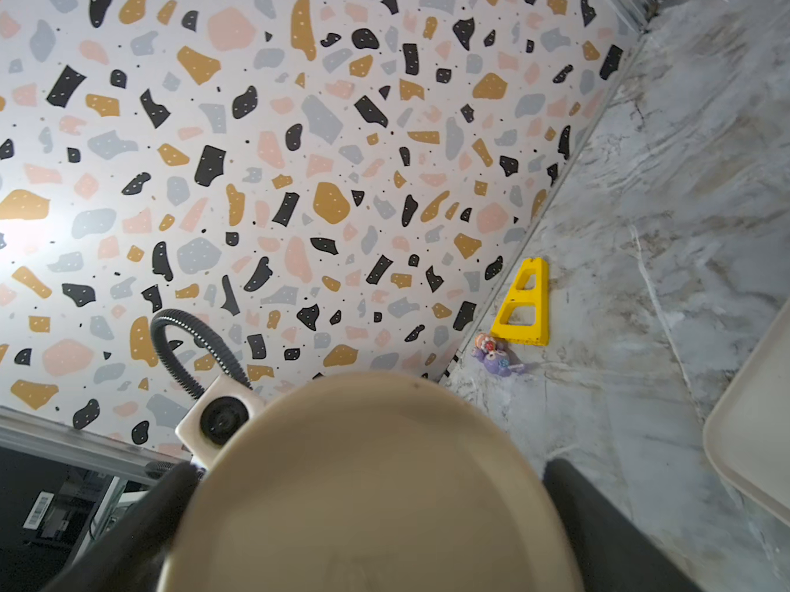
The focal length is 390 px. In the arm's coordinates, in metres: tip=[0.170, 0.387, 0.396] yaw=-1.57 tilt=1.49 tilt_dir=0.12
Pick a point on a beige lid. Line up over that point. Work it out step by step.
Beige lid: pixel (370, 499)
Going straight down, the gripper lands at: (374, 481)
Offset right in the image: about 0.007 m
Offset up in the image: about -0.008 m
Image right, in the arm's axes = (cos(yaw), sin(yaw)) = (cos(-1.57), sin(-1.57)) = (0.001, -1.000)
Image up, in the arm's axes = (-sin(yaw), cos(yaw)) = (1.000, 0.001)
Move = offset right * image right + offset up * image up = 0.007 * (0.001, -1.000) + (-0.008) * (1.000, 0.001) = (-0.008, -0.007) m
Target = tip + move = (0.170, 0.387) + (-0.008, -0.007) = (0.162, 0.380) m
Length of the move = sqrt((-0.008)^2 + (-0.007)^2) = 0.011 m
Already lined up (within 0.02 m)? 0.011 < 0.02, so yes
